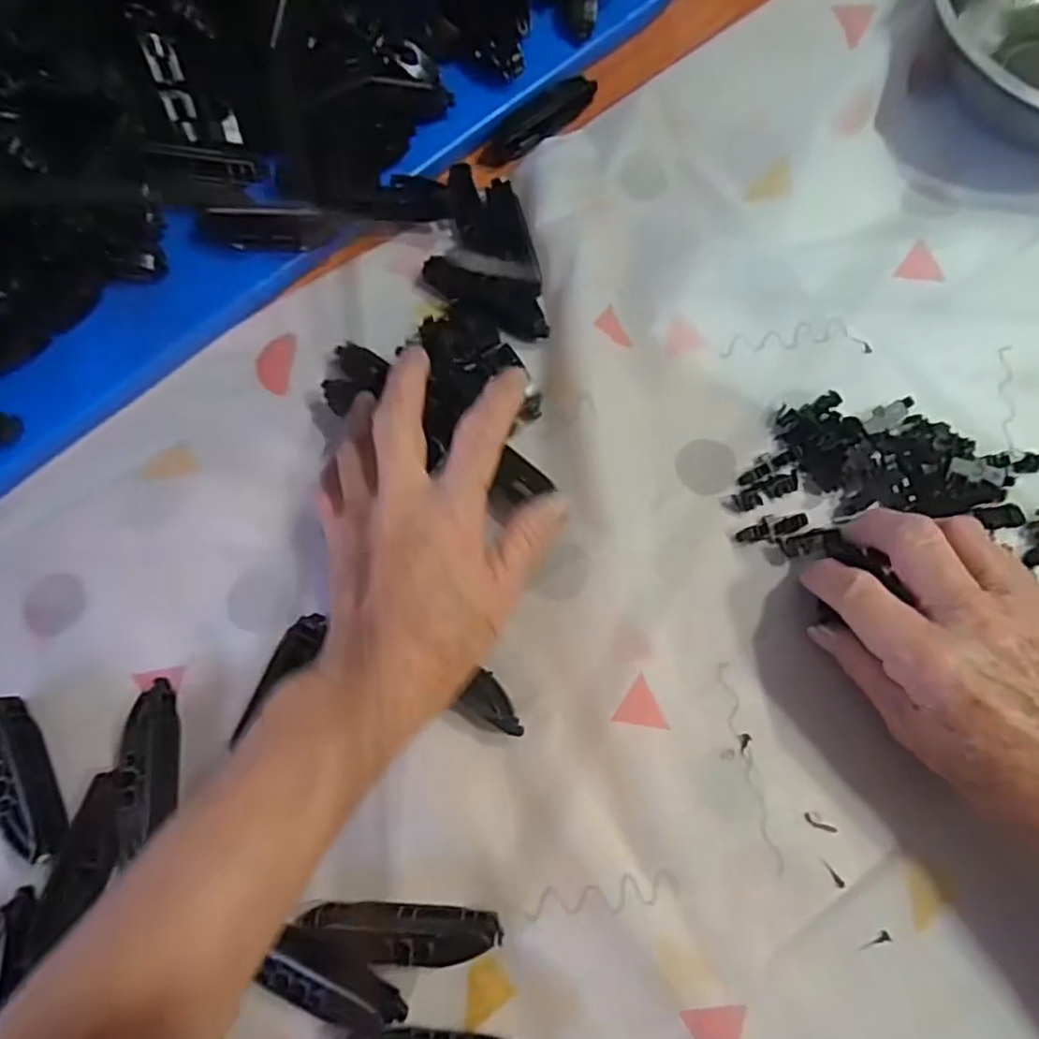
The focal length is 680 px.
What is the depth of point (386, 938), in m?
0.282
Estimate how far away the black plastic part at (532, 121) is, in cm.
42.3
